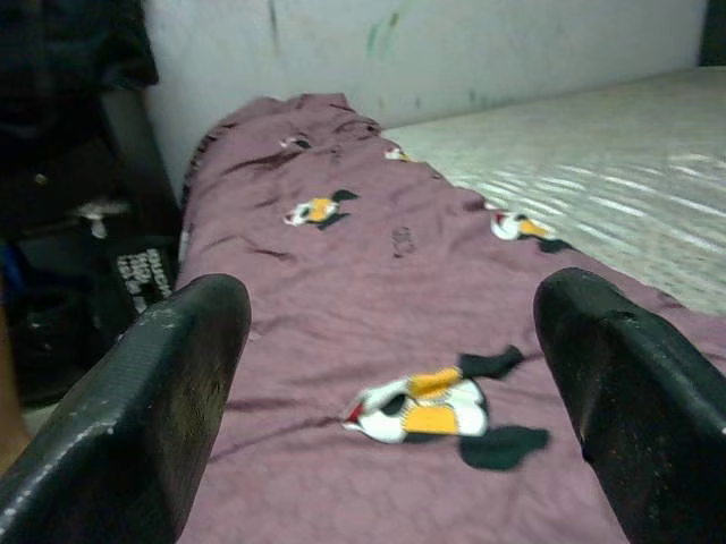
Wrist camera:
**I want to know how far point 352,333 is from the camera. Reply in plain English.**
Looks like 41.3 cm.

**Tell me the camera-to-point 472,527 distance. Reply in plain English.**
Its depth is about 23.1 cm.

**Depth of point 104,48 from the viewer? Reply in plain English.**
87.2 cm or so.

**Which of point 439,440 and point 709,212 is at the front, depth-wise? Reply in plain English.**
Should be point 439,440.

